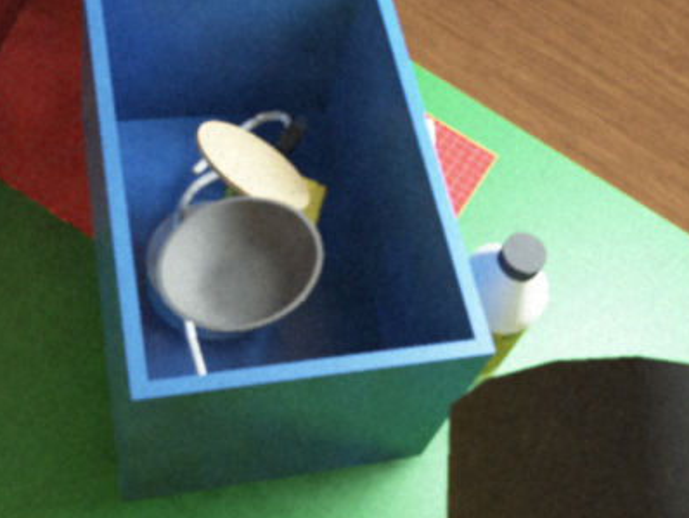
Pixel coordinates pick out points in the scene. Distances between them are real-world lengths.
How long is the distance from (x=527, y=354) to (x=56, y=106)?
0.402 metres

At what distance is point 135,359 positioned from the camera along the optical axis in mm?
594

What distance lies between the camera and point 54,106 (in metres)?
0.862

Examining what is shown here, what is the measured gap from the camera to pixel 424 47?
5.948 ft

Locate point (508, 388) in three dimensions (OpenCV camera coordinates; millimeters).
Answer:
(40, 32, 275)

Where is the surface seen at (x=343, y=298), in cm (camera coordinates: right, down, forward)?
(0.0, 2.9, 82.5)

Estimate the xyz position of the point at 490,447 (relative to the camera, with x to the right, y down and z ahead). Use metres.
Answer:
(0.035, 0.045, 0.271)

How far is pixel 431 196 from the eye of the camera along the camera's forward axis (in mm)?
685

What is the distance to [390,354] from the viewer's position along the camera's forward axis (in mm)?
623

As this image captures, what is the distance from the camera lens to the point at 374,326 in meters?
0.819

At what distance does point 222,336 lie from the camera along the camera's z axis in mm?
788

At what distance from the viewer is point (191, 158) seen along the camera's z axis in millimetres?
859

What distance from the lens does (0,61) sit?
0.873 meters
